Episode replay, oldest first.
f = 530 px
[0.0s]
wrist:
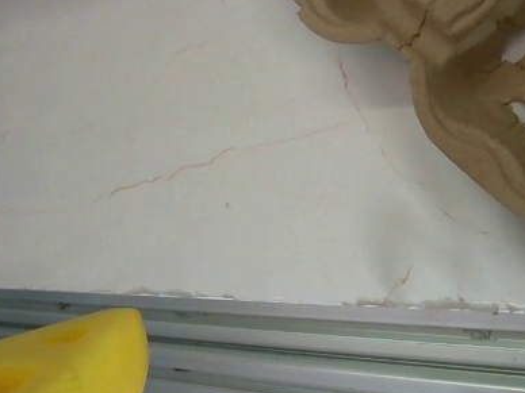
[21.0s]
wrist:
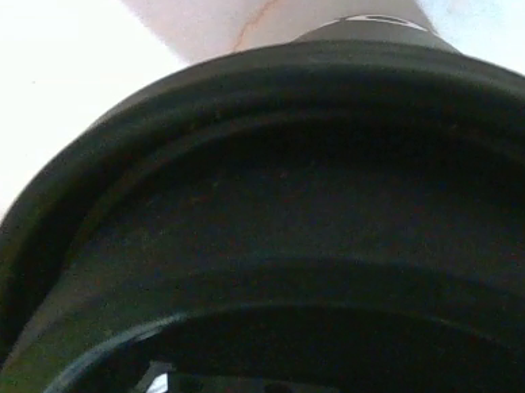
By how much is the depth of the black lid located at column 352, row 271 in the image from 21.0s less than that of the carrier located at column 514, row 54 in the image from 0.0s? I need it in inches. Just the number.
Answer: 7.5
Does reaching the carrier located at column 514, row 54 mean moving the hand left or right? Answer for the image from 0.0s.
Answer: right
